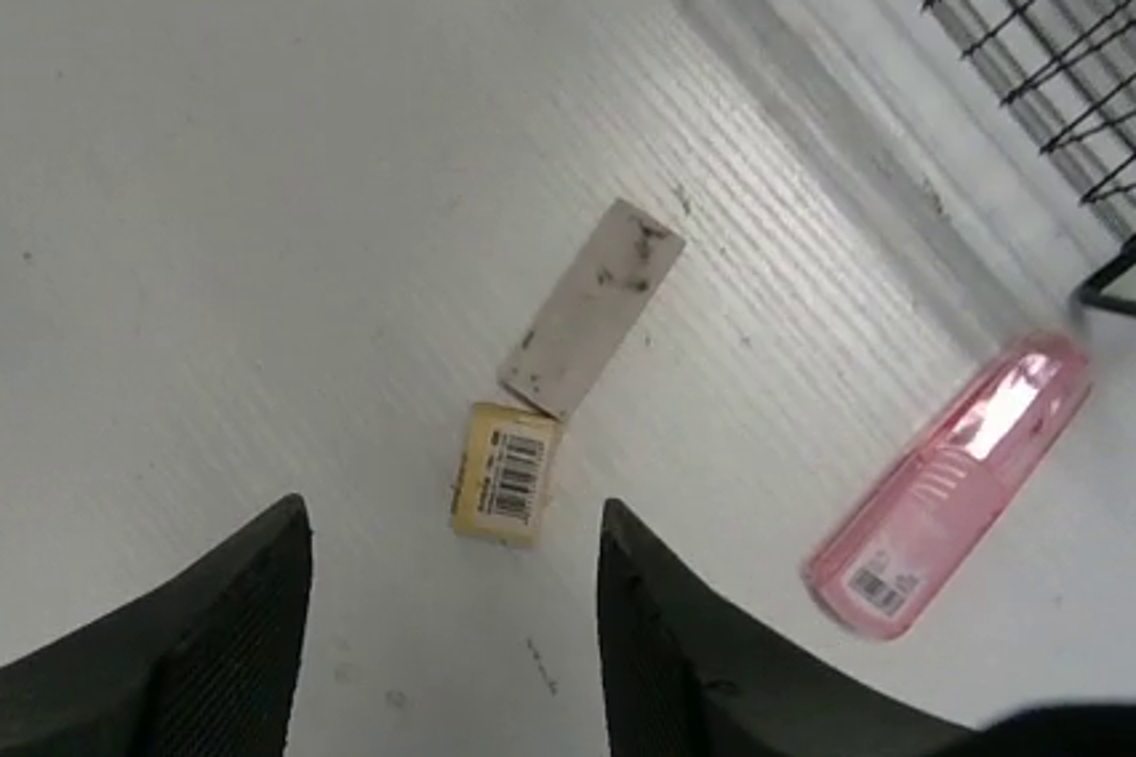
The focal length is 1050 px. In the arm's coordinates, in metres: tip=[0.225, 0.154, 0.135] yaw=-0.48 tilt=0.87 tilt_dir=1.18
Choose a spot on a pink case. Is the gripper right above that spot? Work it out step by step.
Pink case: pixel (884, 563)
Spot straight below the gripper: (521, 462)
Offset right in the image ≈ 0.088 m
Offset up in the image ≈ -0.023 m
Image right, in the arm's axes = (cos(yaw), sin(yaw)) = (cos(-0.48), sin(-0.48)) = (0.887, -0.462)
Image up, in the arm's axes = (-sin(yaw), cos(yaw)) = (0.462, 0.887)
Move = offset right * image right + offset up * image up = 0.088 * (0.887, -0.462) + (-0.023) * (0.462, 0.887) = (0.067, -0.061) m
Goal = tip + move = (0.225, 0.154) + (0.067, -0.061) = (0.292, 0.093) m
Distance to move = sqrt(0.067^2 + (-0.061)^2) = 0.091 m
Lined up (within 0.02 m)? 0.091 >= 0.02, so no
